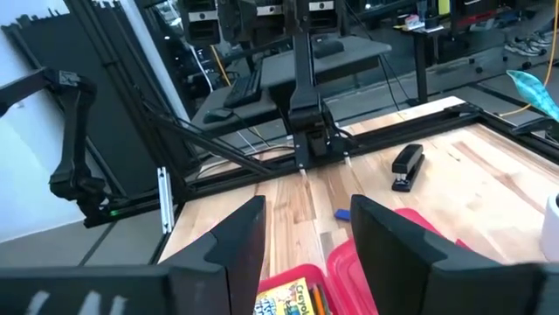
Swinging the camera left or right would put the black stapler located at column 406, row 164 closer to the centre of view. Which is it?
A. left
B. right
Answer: B.
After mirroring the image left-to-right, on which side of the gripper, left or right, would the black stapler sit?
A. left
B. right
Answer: A.
